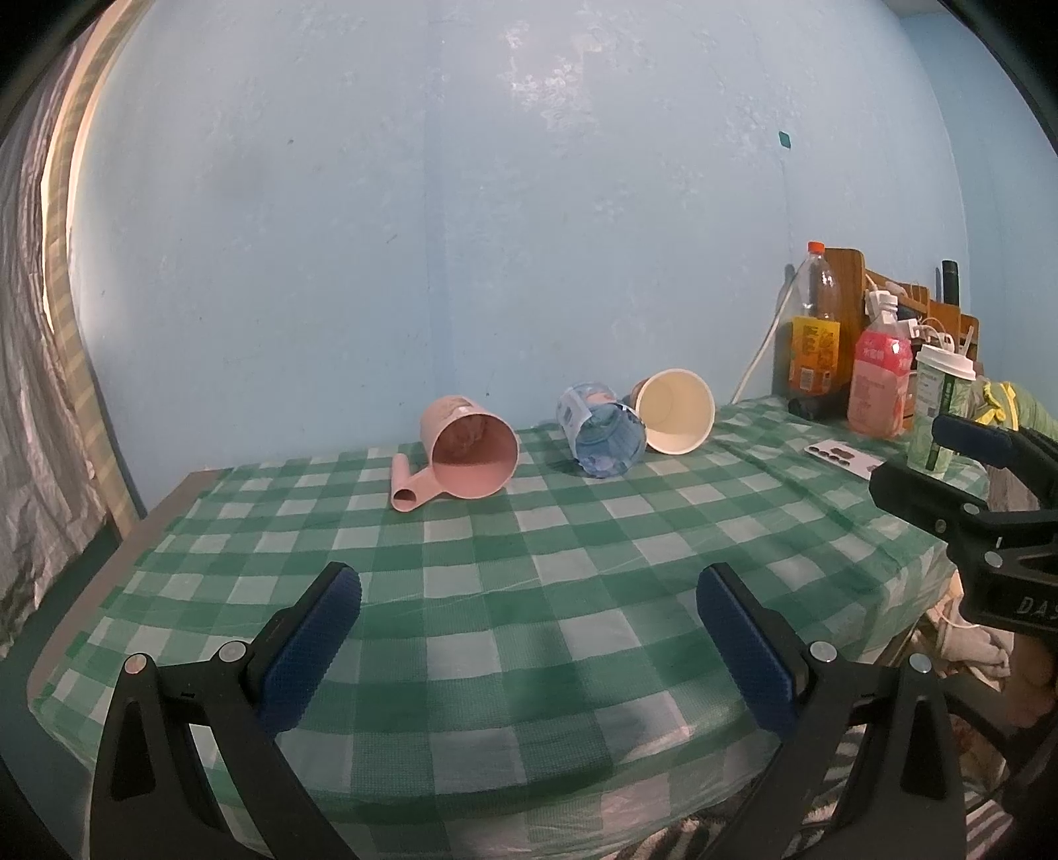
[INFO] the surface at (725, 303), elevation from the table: 152 mm
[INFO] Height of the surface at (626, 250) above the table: 215 mm
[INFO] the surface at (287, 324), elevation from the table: 156 mm
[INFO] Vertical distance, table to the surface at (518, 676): 0 mm
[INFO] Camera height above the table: 160 mm
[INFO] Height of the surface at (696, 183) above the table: 327 mm
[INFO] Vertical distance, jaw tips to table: 80 mm
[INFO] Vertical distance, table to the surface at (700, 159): 370 mm
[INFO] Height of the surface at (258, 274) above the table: 221 mm
